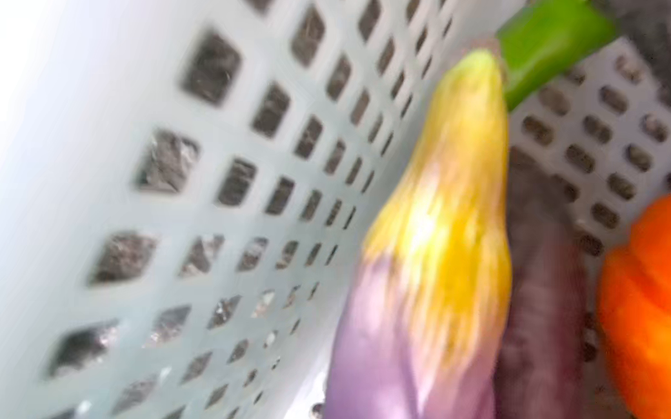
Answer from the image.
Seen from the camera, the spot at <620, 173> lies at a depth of five inches.
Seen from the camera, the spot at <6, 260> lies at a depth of two inches.
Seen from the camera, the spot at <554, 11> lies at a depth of four inches.
